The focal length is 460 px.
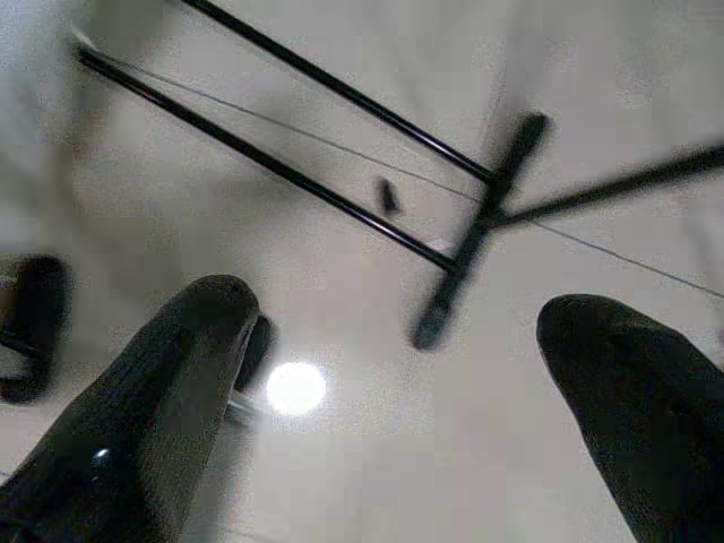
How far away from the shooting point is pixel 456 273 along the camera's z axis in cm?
65.4

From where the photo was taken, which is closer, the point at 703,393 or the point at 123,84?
the point at 703,393

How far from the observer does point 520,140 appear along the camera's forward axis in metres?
0.661

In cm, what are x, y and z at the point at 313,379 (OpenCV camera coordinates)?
(-7.1, 16.4, 66.3)

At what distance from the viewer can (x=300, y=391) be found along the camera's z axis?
26.01 inches

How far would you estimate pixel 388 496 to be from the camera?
67.7cm

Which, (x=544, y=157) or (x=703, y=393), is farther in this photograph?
(x=544, y=157)

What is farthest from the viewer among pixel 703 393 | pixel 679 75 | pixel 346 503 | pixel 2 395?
pixel 679 75

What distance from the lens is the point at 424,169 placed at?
26.43 inches

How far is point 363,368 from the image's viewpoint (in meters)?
0.669

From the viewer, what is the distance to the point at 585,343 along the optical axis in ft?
0.280

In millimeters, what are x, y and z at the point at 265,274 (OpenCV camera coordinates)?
(-138, 12, 648)

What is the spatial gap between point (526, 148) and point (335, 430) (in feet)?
1.618

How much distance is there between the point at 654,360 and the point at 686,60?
0.990 meters

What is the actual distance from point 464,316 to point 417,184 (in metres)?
0.206

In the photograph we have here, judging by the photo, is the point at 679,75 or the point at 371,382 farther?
the point at 679,75

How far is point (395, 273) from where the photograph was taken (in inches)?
26.34

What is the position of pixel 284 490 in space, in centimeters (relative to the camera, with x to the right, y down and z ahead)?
(-11.3, 32.5, 66.0)

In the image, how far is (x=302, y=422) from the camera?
2.170ft

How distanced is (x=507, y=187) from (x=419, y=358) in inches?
10.98

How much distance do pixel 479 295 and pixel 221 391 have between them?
2.065 feet

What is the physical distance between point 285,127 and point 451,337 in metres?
0.389

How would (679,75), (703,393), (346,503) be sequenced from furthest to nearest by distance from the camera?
(679,75)
(346,503)
(703,393)
